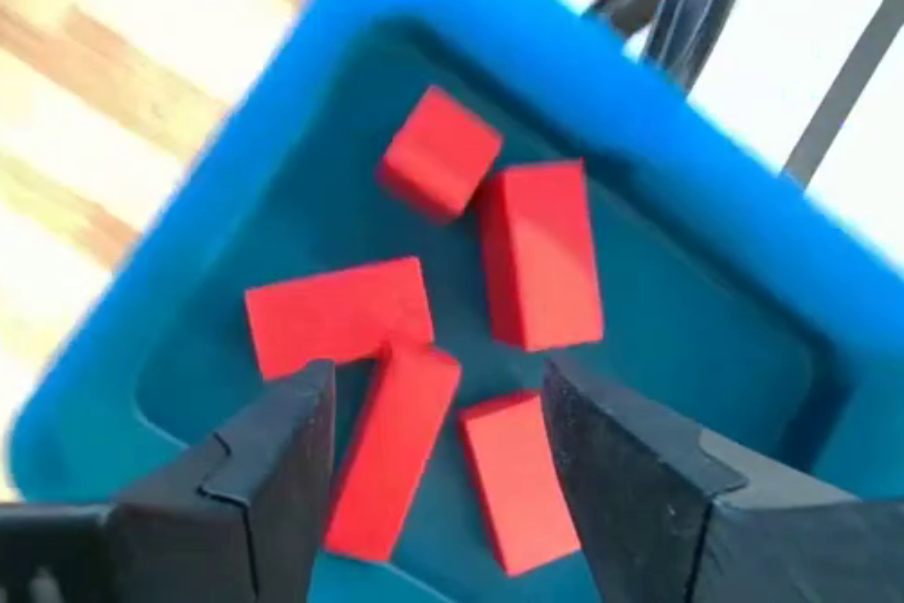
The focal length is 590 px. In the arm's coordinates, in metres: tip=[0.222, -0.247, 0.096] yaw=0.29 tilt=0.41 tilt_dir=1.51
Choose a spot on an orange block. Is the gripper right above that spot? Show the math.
Orange block: at (328, 315)
Going straight down, the gripper lands at: (381, 341)
Gap right in the image ≈ -0.018 m
Gap up in the image ≈ 0.010 m
Image right, in the arm's axes = (cos(yaw), sin(yaw)) = (cos(0.29), sin(0.29)) = (0.958, 0.286)
Image up, in the arm's axes = (-sin(yaw), cos(yaw)) = (-0.286, 0.958)
Move = gap right * image right + gap up * image up = -0.018 * (0.958, 0.286) + 0.010 * (-0.286, 0.958) = (-0.020, 0.004) m
New position = tip + move = (0.222, -0.247) + (-0.020, 0.004) = (0.202, -0.243) m
Distance to move = sqrt((-0.020)^2 + 0.004^2) = 0.02040 m
Lined up (within 0.02 m)? 0.02040 >= 0.02, so no
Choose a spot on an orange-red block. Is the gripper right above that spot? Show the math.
Orange-red block: at (420, 371)
Going straight down, the gripper lands at: (381, 341)
Gap right in the image ≈ 0.012 m
Gap up in the image ≈ -0.009 m
Image right, in the arm's axes = (cos(yaw), sin(yaw)) = (cos(0.29), sin(0.29)) = (0.958, 0.286)
Image up, in the arm's axes = (-sin(yaw), cos(yaw)) = (-0.286, 0.958)
Move = gap right * image right + gap up * image up = 0.012 * (0.958, 0.286) + (-0.009) * (-0.286, 0.958) = (0.014, -0.005) m
New position = tip + move = (0.222, -0.247) + (0.014, -0.005) = (0.236, -0.252) m
Distance to move = sqrt(0.014^2 + (-0.005)^2) = 0.015 m
Lined up (within 0.02 m)? 0.015 < 0.02, so yes
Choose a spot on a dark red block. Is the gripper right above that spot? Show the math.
Dark red block: at (440, 155)
Going straight down, the gripper lands at: (381, 341)
Gap right in the image ≈ 0.018 m
Gap up in the image ≈ 0.063 m
Image right, in the arm's axes = (cos(yaw), sin(yaw)) = (cos(0.29), sin(0.29)) = (0.958, 0.286)
Image up, in the arm's axes = (-sin(yaw), cos(yaw)) = (-0.286, 0.958)
Move = gap right * image right + gap up * image up = 0.018 * (0.958, 0.286) + 0.063 * (-0.286, 0.958) = (-0.001, 0.066) m
New position = tip + move = (0.222, -0.247) + (-0.001, 0.066) = (0.221, -0.181) m
Distance to move = sqrt((-0.001)^2 + 0.066^2) = 0.066 m
Lined up (within 0.02 m)? 0.066 >= 0.02, so no
